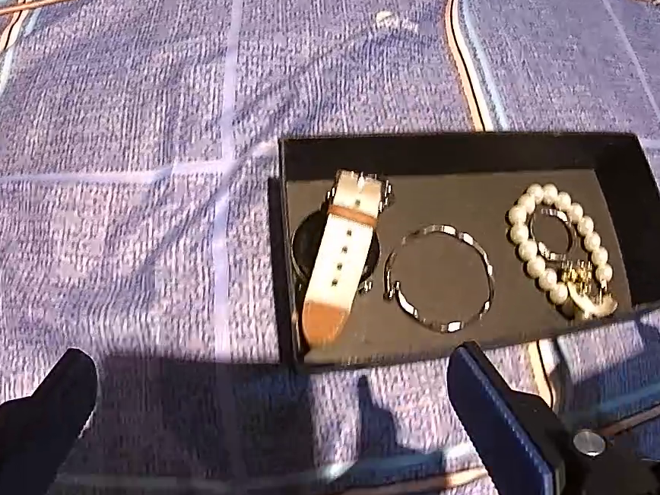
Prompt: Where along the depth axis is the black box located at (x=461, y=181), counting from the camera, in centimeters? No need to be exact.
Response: 23 centimeters

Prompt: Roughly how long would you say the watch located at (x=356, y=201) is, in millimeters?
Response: 66 millimeters

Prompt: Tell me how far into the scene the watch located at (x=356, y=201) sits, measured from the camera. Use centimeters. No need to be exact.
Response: 16 centimeters

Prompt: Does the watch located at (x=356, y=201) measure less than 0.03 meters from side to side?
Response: yep

